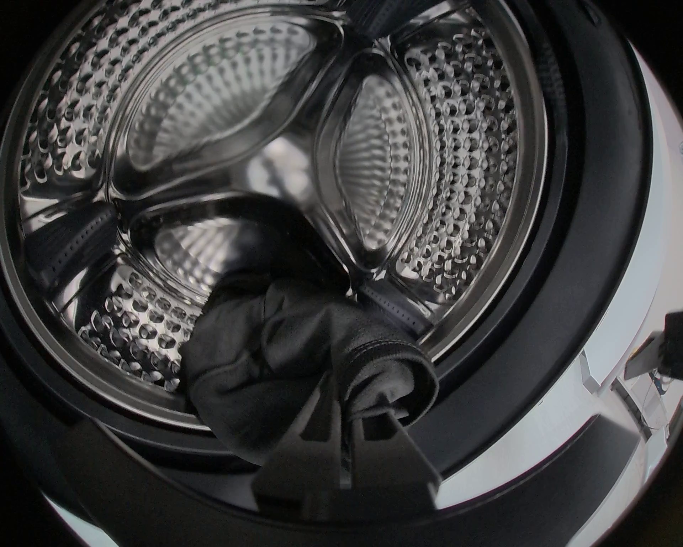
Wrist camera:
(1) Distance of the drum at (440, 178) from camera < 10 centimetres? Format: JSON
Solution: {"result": false}
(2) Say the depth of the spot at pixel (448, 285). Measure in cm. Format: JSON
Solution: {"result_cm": 25.2}
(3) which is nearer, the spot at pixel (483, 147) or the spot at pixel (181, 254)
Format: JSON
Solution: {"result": "spot at pixel (483, 147)"}
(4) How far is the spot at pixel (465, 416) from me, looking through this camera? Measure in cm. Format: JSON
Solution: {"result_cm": 9.1}
